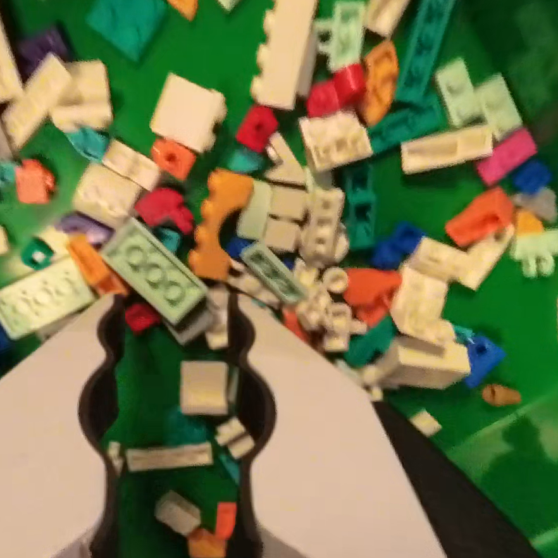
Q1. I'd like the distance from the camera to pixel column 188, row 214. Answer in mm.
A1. 157

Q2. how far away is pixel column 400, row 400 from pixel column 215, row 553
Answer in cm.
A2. 9.5

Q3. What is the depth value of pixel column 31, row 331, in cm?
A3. 15.7

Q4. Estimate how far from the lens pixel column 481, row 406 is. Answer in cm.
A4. 20.4

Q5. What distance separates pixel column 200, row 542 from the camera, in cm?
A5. 19.0

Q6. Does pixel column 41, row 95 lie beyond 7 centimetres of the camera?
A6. yep

